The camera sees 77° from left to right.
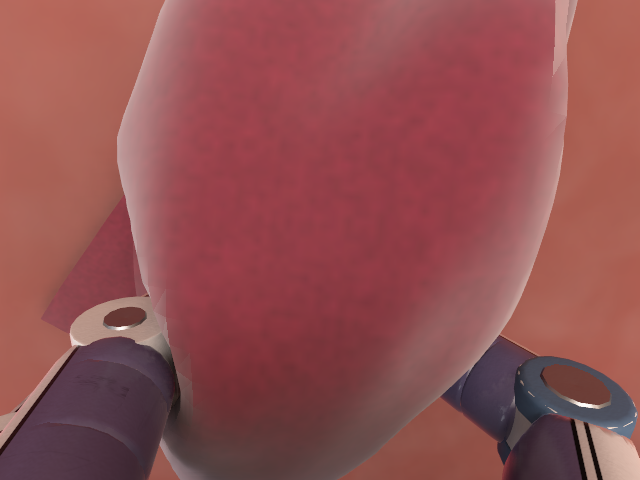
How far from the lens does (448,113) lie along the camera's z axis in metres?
0.060

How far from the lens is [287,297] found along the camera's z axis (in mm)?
64

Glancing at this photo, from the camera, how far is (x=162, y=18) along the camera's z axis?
0.075 metres

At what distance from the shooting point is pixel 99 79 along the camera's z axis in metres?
0.151

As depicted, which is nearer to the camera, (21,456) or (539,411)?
(21,456)

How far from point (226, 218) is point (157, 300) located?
18 mm

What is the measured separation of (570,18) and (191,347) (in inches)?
3.77

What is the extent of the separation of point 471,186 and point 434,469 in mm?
239

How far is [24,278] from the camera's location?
7.02 inches

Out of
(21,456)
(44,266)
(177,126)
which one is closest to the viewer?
(21,456)

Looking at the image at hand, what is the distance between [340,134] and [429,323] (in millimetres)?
34

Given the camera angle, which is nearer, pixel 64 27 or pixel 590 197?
pixel 64 27

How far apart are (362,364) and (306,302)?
0.046ft

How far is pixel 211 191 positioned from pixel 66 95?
4.97 inches

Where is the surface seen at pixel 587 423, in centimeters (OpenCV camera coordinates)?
(4.5, 3.1, 6.8)

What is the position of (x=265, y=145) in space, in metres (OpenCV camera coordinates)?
(-0.009, -0.015, 0.066)

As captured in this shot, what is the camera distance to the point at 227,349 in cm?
6.3

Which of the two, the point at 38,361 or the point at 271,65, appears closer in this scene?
the point at 271,65

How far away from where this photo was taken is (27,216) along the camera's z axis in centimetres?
16.8

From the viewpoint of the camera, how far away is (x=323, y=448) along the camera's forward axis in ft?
0.244

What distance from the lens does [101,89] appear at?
153mm

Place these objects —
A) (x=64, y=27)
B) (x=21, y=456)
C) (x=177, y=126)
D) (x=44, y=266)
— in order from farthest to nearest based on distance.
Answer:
1. (x=44, y=266)
2. (x=64, y=27)
3. (x=177, y=126)
4. (x=21, y=456)

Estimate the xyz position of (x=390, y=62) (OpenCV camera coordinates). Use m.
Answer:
(0.011, -0.029, 0.065)
